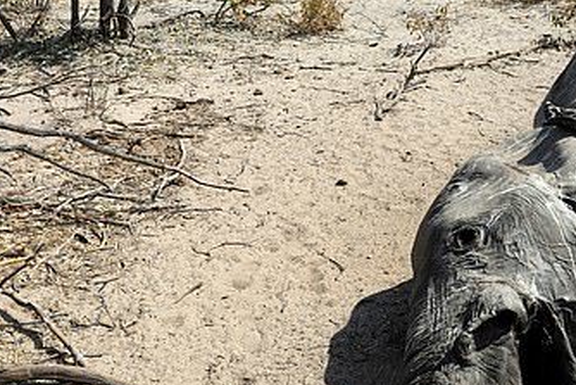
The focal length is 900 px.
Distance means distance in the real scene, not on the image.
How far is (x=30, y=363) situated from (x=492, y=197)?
190 cm

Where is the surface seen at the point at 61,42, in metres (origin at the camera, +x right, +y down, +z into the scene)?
(-2.11, -1.41, 8.68)

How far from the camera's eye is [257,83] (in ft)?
23.3

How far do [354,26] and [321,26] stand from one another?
428 millimetres

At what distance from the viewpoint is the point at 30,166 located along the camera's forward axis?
5.46 meters

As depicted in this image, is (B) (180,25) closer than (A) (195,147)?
No

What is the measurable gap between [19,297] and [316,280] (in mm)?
1276

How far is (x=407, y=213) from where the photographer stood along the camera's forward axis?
4.67m

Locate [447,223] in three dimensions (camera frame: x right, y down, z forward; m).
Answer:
(0.55, 0.11, 3.05)

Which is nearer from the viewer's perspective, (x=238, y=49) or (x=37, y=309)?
(x=37, y=309)

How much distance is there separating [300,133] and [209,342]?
245 cm

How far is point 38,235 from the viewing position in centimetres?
459

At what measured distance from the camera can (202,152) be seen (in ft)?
18.5

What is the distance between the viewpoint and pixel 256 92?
6.83 meters

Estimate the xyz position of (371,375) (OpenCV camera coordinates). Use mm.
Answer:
(313, 684, 3339)

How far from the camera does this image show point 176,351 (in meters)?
3.63

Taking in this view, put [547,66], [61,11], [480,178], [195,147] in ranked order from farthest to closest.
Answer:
[61,11]
[547,66]
[195,147]
[480,178]

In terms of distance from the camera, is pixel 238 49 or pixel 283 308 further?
pixel 238 49

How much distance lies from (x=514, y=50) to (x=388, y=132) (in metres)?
2.52

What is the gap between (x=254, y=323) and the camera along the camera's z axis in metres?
3.79

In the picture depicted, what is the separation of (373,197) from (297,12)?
490 cm

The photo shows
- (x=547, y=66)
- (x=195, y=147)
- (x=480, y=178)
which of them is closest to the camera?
(x=480, y=178)

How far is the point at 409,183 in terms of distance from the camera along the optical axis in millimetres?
5010
